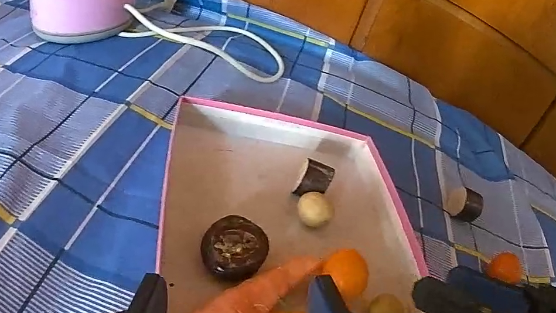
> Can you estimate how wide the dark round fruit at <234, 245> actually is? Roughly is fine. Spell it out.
Four centimetres.
